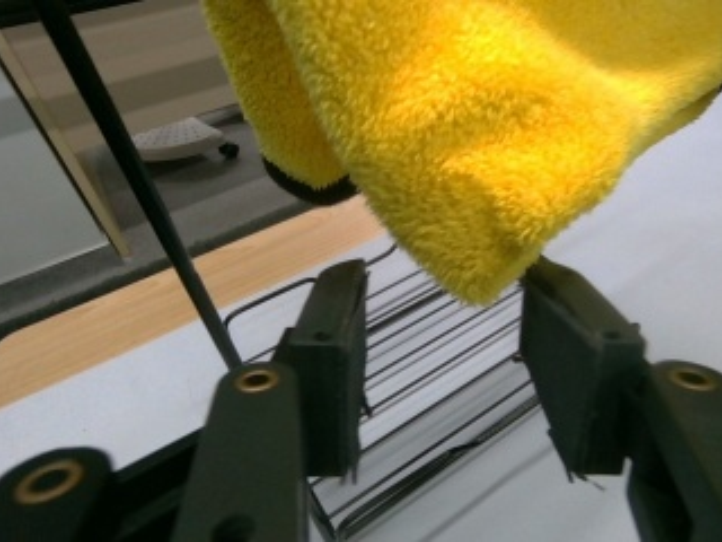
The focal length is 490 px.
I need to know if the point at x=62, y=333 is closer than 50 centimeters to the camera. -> Yes
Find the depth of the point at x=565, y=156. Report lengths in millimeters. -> 99 millimeters
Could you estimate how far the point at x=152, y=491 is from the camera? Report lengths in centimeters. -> 6.6 centimeters
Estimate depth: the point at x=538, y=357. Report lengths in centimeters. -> 8.9 centimeters
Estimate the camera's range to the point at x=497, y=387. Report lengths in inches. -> 11.6 inches
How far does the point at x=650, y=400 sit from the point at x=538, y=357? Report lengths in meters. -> 0.027 meters
